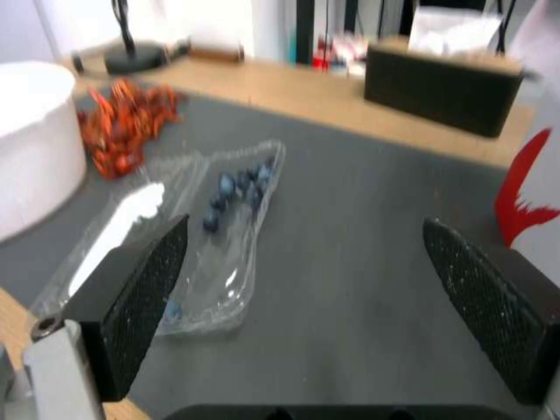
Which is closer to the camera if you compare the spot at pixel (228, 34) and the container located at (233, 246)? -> the container located at (233, 246)
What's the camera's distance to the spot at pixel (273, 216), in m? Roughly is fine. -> 0.33 metres
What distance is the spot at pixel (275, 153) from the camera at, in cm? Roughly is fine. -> 42 centimetres
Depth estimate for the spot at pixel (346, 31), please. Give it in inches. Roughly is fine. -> 47 inches
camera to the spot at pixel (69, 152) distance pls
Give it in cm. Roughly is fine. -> 35 centimetres
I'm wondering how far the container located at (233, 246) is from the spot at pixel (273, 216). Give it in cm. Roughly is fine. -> 6 centimetres
